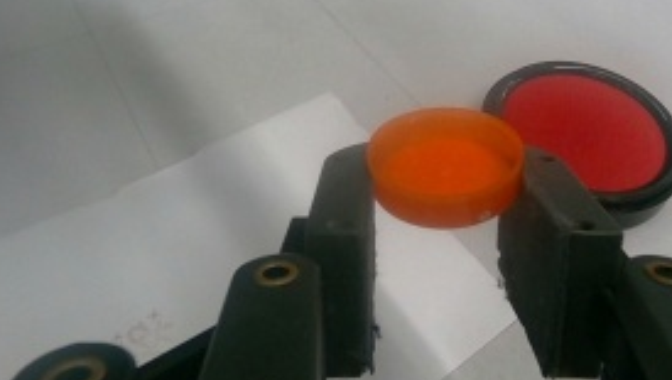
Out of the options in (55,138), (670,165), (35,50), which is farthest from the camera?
(35,50)

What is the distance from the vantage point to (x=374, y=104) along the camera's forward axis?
0.197 m

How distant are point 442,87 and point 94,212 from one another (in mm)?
127

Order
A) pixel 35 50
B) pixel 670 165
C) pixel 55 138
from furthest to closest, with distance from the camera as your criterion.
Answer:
pixel 35 50 > pixel 55 138 > pixel 670 165

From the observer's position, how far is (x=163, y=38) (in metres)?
0.222

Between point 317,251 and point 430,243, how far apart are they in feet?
0.311

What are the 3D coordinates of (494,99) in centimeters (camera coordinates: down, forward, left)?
(-3.2, 18.0, -5.5)

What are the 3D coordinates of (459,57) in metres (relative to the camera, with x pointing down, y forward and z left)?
(-0.055, 0.213, -0.051)

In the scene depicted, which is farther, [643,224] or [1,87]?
[1,87]

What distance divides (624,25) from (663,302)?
20.8 cm

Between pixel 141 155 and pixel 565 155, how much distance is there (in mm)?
139

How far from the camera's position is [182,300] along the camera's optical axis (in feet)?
0.499

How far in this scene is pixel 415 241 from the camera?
0.528 ft

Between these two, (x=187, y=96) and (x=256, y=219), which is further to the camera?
(x=187, y=96)

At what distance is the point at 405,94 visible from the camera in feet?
0.656

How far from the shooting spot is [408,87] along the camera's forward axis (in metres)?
0.202

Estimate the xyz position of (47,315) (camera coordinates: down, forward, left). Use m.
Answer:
(0.033, 0.151, 0.076)

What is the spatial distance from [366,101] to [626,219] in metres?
0.098

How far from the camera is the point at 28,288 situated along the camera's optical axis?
156 mm

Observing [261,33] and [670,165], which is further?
[261,33]

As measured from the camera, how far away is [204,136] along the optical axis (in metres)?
0.189

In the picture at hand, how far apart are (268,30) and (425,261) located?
12.3 cm

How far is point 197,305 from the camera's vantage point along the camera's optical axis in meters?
0.151
